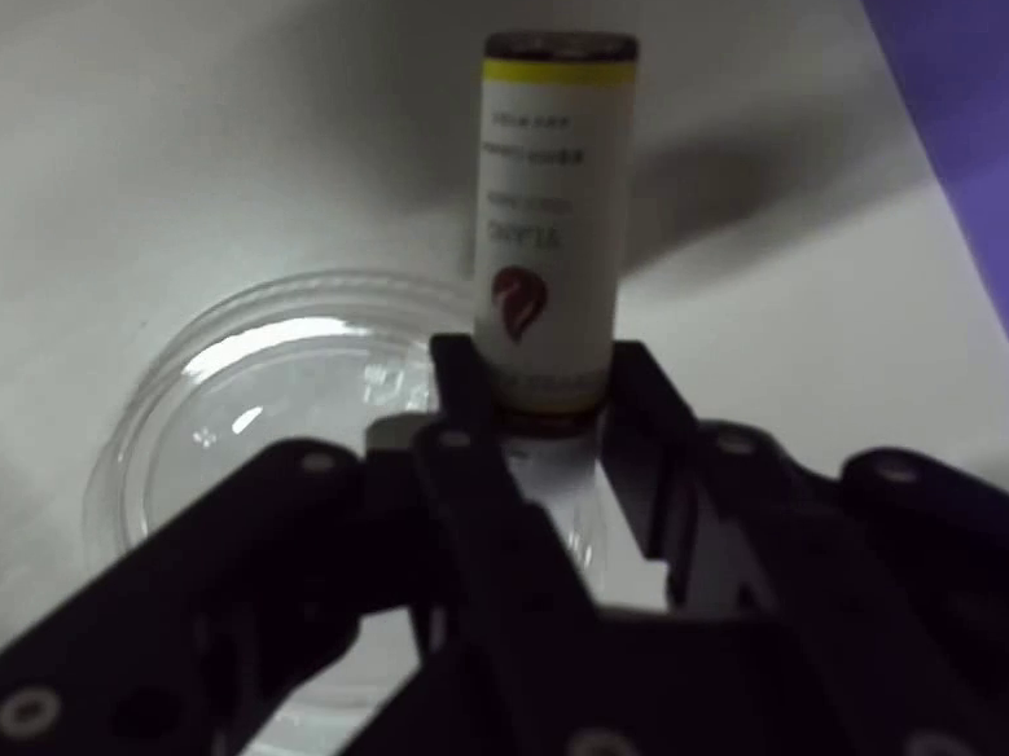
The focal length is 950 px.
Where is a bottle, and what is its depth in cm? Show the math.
Position in the image: (555, 227)
Edges: (475, 216), (623, 225)
Size in the image = sqrt((623 - 475)^2 + (225 - 216)^2) = 148 px
Real size: about 2.3 cm
Distance from the camera = focal length * real size / size in the image = 950 * 2.3 / 148 = 14.8 cm
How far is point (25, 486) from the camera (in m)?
0.235
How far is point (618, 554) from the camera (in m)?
0.235
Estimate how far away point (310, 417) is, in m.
0.225
